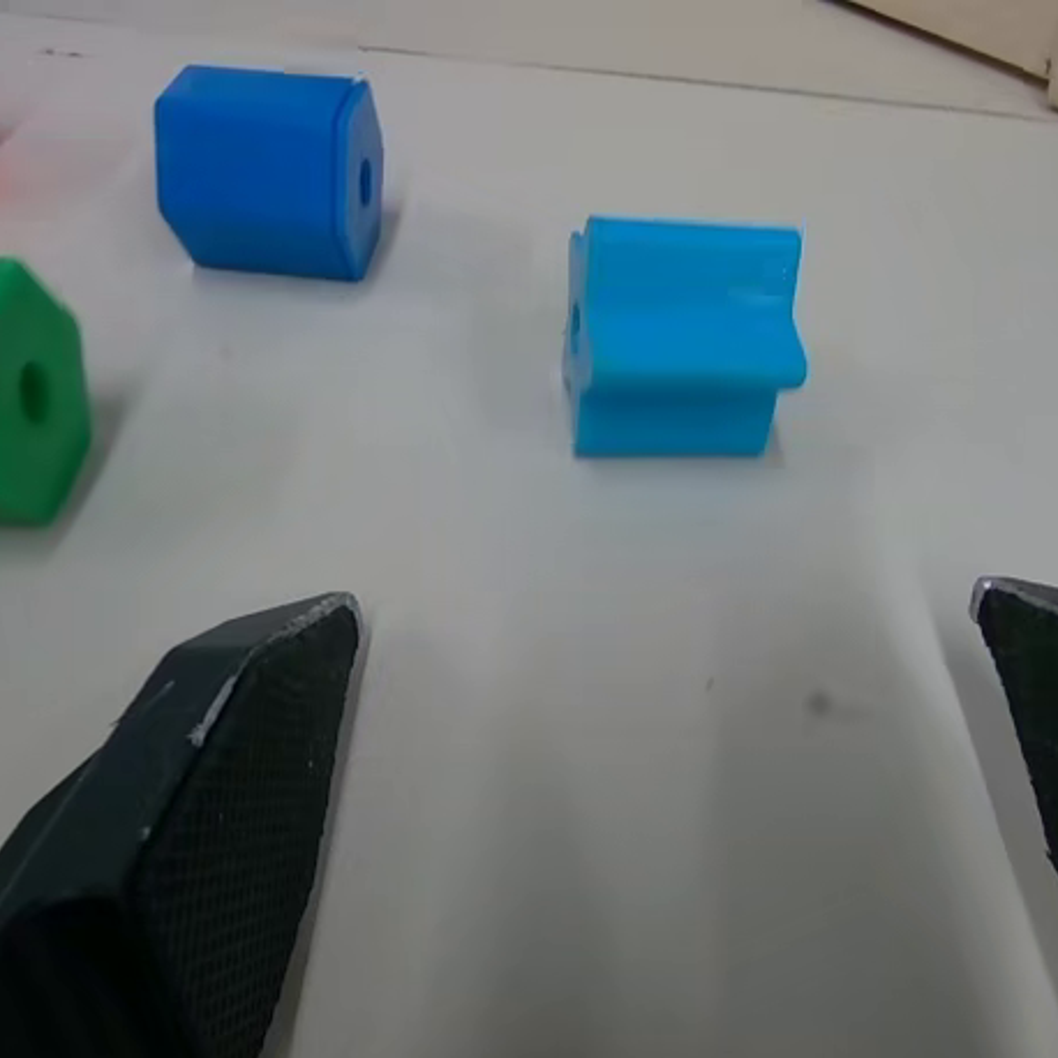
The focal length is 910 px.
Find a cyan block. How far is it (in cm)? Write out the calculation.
Position in the image: (684, 338)
Edges: (684, 222), (684, 453)
Span in pixels = 453 - 222 = 231 px
Real span: about 3.3 cm
Depth = focal length * real span / span in pixels = 910 * 3.3 / 231 = 13.0 cm
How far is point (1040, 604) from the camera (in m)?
0.09
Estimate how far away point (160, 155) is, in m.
0.14
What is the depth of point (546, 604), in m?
0.12
